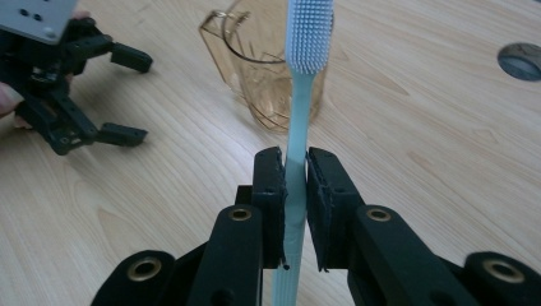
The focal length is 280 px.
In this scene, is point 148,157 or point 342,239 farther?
point 148,157

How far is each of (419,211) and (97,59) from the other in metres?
0.390

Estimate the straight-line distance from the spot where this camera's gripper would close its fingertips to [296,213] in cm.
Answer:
2.0

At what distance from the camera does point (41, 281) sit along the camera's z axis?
23.0cm

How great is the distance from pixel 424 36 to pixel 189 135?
27.5cm

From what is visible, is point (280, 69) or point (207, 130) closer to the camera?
point (280, 69)

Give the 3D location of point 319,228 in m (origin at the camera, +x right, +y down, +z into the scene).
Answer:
(0.015, 0.023, 0.082)

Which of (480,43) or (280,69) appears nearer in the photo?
(280,69)

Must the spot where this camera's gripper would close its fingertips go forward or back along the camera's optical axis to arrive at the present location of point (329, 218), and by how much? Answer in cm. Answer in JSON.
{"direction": "back", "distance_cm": 3.6}

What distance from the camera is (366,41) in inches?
12.07

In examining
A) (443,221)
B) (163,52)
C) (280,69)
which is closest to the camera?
(280,69)

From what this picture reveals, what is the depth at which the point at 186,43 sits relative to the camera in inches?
13.18

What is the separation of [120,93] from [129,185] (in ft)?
0.389

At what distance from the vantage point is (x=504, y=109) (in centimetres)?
25.2

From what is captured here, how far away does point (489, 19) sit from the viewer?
302mm

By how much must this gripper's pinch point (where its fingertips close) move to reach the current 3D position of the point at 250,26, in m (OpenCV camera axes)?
(-0.025, -0.111, 0.115)

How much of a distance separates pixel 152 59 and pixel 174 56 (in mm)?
27

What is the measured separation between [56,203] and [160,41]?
21.4cm

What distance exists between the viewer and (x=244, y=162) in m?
0.262

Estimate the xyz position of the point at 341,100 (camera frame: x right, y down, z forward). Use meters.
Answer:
(0.071, -0.053, 0.276)

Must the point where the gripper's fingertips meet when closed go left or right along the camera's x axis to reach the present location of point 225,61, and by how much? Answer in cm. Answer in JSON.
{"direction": "left", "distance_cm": 5.0}

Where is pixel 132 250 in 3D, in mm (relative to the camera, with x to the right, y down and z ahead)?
(-118, 84, 236)

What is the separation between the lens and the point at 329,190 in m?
0.078

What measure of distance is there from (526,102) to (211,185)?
0.984 ft

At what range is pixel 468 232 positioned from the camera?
0.210m

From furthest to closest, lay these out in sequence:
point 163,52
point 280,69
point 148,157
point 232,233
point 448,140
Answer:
point 163,52 > point 148,157 > point 448,140 > point 280,69 > point 232,233

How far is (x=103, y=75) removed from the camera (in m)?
0.330
